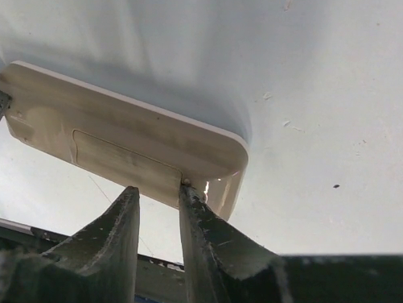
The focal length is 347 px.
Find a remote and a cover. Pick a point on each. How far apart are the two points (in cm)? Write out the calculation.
Remote: pixel (59, 107), depth: about 16.1 cm
Cover: pixel (128, 156), depth: about 15.2 cm
Offset in the image plane: about 4.0 cm
Depth offset = 16.1 - 15.2 = 0.9 cm
Total distance = sqrt(offset in the image plane^2 + depth offset^2) = sqrt(4.0^2 + 0.9^2) = 4.1 cm
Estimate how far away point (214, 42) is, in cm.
12.6
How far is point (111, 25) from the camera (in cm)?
14.2
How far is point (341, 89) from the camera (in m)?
0.116
